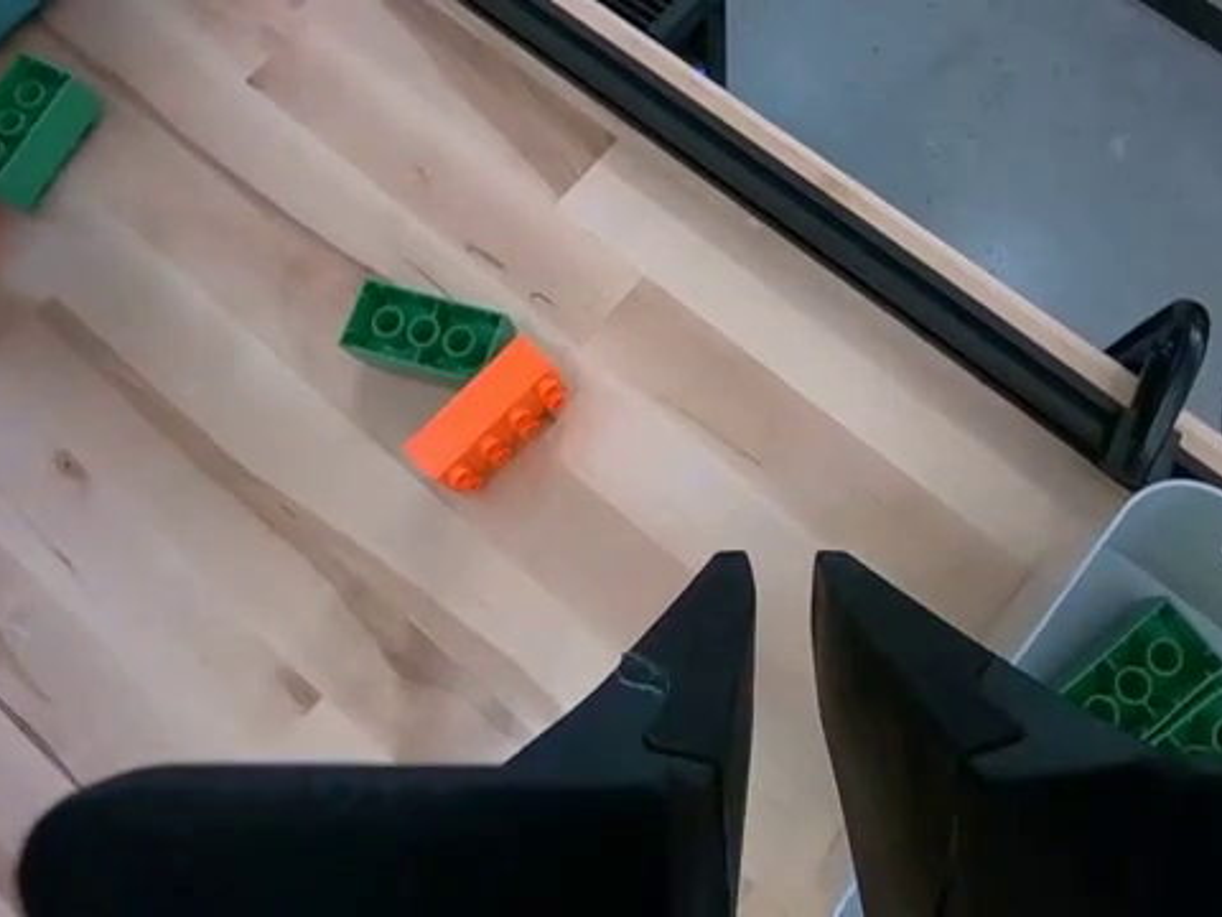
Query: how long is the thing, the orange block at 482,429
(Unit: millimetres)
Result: 64 mm.
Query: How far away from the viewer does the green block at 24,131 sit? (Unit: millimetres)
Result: 367 mm.
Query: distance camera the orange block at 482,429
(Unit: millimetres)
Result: 321 mm.
